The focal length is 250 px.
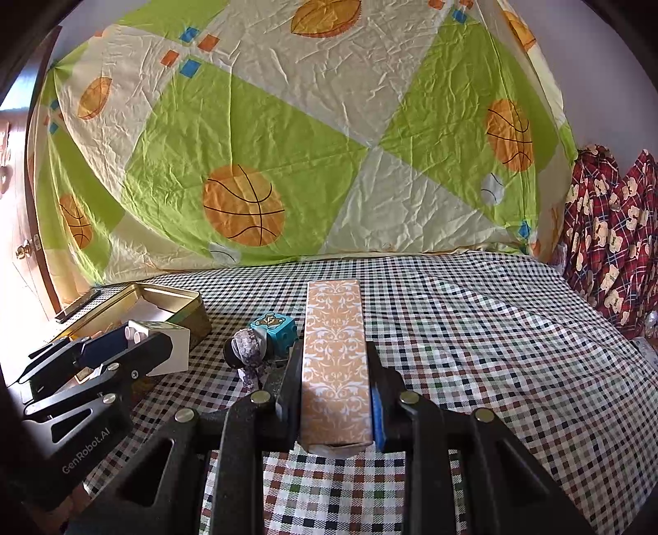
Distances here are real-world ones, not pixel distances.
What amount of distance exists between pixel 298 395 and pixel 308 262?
41.8 centimetres

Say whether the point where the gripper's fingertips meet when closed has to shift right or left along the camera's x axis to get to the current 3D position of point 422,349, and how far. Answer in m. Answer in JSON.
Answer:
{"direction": "right", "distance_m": 0.093}

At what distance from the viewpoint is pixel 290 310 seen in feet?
1.11

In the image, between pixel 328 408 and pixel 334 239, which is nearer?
pixel 328 408

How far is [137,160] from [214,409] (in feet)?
1.62

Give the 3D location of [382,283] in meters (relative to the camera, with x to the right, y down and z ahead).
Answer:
(0.079, 0.000, 0.389)

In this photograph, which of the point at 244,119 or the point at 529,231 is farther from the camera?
the point at 529,231

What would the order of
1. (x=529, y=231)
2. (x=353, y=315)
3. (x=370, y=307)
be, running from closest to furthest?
(x=353, y=315), (x=370, y=307), (x=529, y=231)

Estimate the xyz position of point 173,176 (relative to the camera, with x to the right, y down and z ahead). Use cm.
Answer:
(-30.2, -20.4, 38.3)

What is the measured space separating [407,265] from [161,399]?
417 millimetres

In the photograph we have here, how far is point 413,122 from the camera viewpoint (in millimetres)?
363

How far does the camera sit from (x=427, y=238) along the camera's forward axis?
453 millimetres

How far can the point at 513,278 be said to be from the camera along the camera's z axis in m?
0.35

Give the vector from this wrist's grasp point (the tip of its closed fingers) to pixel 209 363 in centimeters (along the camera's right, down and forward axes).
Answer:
(-13.5, 5.1, 11.5)

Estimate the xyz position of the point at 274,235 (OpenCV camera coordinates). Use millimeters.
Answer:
(-104, -87, 447)

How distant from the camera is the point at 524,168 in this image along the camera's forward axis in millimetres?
373

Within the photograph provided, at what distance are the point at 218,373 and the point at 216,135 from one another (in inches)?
15.23

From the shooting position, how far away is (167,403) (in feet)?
0.61

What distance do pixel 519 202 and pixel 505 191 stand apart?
0.144 ft

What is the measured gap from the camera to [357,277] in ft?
1.35

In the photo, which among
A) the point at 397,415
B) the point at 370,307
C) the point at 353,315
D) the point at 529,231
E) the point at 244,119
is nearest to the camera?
the point at 397,415

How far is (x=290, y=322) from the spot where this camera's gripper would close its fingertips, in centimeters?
13.7

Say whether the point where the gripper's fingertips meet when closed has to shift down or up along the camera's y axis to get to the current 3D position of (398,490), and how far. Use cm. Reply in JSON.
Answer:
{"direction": "down", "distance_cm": 9.6}

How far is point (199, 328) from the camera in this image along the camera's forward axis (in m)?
0.28

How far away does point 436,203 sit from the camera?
1.394ft

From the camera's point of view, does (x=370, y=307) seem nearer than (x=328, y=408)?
No

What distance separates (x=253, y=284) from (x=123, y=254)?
382 millimetres
